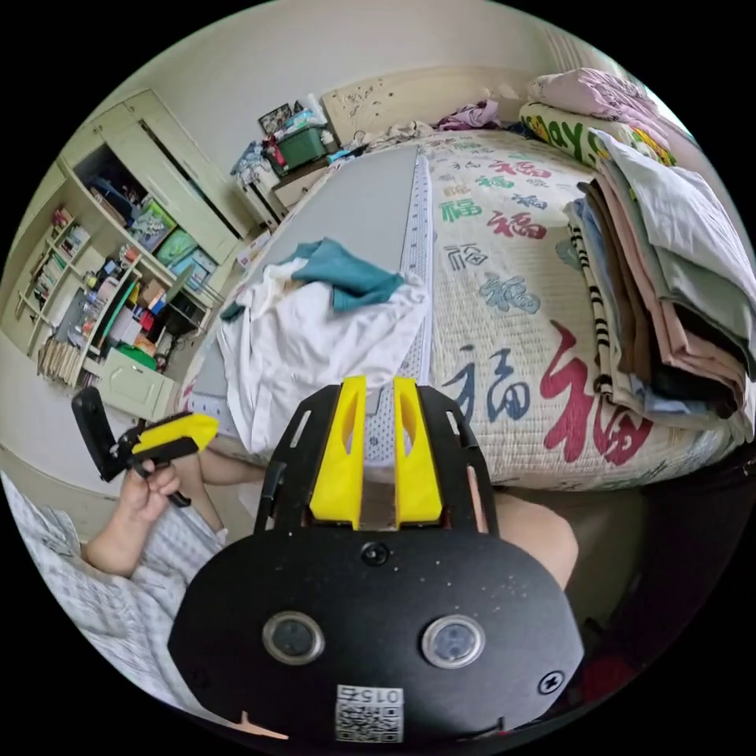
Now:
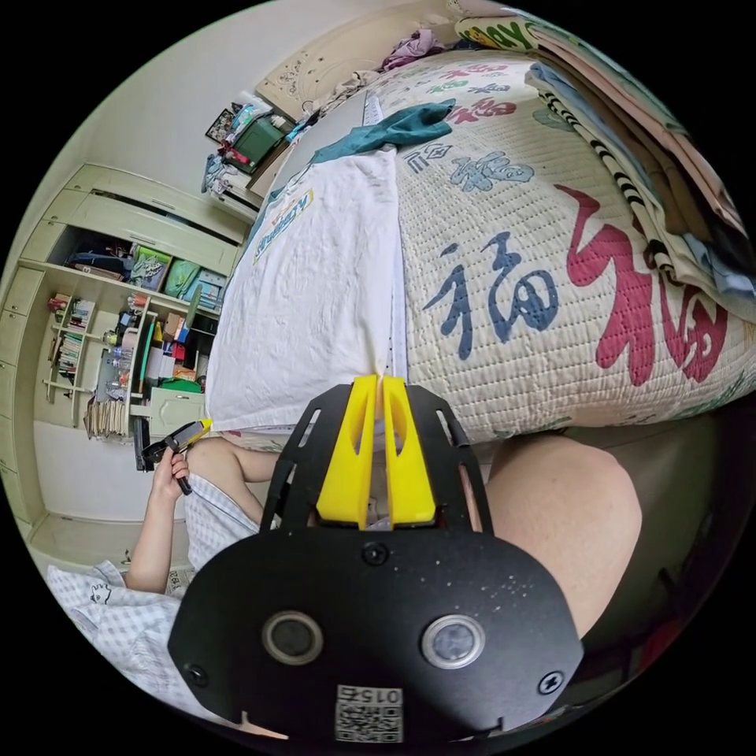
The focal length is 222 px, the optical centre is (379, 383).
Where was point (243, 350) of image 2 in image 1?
[253, 360]
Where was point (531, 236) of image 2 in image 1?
[524, 357]
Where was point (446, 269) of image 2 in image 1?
[462, 362]
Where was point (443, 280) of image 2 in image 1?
[459, 370]
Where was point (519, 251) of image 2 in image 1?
[513, 365]
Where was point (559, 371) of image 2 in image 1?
[520, 446]
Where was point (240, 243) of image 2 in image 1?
[242, 238]
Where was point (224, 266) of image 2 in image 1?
[219, 254]
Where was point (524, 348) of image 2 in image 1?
[502, 428]
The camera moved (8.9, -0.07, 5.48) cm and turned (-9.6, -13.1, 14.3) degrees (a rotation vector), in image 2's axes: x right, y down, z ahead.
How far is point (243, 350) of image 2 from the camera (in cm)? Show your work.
In image 1: (253, 360)
Lens distortion: too large to triangulate
Depth ≈ 35.9 cm
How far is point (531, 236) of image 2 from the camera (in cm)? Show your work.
In image 1: (524, 357)
Lens distortion: too large to triangulate
Depth ≈ 13.3 cm
